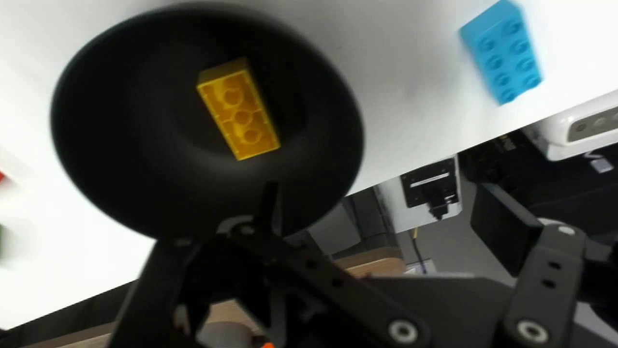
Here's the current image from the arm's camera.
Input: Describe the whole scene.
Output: A black bowl with a yellow toy brick inside sits on a white tabletop, and a light blue brick lies on the table nearby. Dark gripper parts fill the bottom of the view. Beyond the table edge there is a grey floor with some white and black equipment.
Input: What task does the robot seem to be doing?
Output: Sorting toy bricks with a bowl
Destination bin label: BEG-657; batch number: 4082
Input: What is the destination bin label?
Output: BEG-657
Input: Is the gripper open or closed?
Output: Open
Input: Distance of the yellow block at (x=240, y=115) from the lens? Give it in centimetres.
Output: Approximately 21.6cm.
